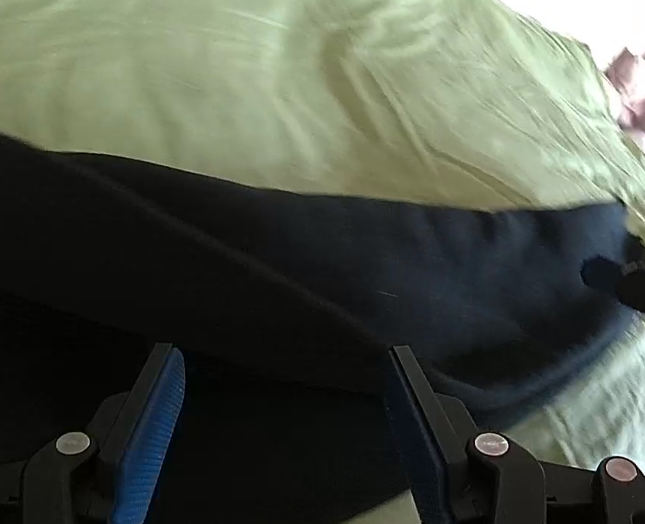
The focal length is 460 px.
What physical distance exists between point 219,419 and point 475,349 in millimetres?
136

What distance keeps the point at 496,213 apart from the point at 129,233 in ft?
0.764

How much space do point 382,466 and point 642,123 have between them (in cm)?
198.8

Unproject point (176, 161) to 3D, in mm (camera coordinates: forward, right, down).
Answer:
(221, -73, -50)

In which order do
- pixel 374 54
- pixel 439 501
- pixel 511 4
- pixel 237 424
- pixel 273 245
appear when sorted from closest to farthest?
pixel 439 501, pixel 237 424, pixel 273 245, pixel 374 54, pixel 511 4

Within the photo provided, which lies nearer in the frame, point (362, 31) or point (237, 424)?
point (237, 424)

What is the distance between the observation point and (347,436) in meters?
0.172

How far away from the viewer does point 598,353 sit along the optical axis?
286 mm

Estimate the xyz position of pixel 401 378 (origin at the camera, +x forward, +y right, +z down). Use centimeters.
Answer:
(10.0, 1.8, 2.6)

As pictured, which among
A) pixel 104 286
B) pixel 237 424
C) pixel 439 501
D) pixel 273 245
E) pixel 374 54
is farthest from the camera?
pixel 374 54

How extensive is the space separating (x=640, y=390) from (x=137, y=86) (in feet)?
1.358

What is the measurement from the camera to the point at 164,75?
253mm

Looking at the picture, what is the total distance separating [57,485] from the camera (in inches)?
2.39

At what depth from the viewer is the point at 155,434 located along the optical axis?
86mm

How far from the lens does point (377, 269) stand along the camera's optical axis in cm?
21.5

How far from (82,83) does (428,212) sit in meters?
0.207

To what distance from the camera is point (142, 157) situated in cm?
21.2

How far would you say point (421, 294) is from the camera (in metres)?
0.223

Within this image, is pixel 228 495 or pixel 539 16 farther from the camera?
pixel 539 16

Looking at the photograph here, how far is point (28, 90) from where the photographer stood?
7.80 inches

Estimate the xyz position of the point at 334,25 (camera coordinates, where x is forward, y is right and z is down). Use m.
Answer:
(0.392, 0.014, -0.218)

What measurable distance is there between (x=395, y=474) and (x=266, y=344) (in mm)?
77

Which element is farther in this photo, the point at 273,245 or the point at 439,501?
the point at 273,245
